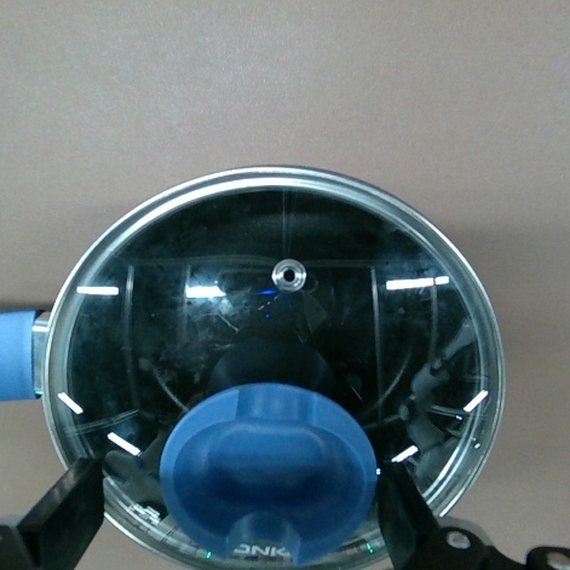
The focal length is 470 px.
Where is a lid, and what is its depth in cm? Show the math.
Position in the image: (299, 277)
Endpoints: (46, 370), (502, 370)
Span in the image = 502 − 46 = 456 px
True span ≈ 17.2 cm
Distance = focal length × true span ÷ span in the image = 470 × 17.2 ÷ 456 = 17.7 cm
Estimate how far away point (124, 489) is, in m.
0.190
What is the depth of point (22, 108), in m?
0.234
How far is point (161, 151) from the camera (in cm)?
23.9
